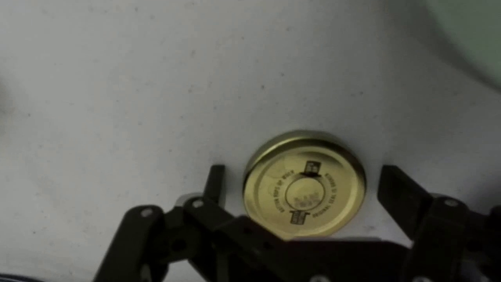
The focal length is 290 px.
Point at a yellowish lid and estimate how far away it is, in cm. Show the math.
Pixel: (305, 176)
Endpoints: (243, 190), (364, 177)
Size in the image = √((364 - 243)² + (190 - 177)²) = 122 px
Actual size ≈ 6.4 cm
Depth = focal length × actual size / size in the image = 290 × 6.4 / 122 = 15.2 cm
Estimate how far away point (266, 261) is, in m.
0.078
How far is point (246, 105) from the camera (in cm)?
14.1
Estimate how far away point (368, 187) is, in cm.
16.2
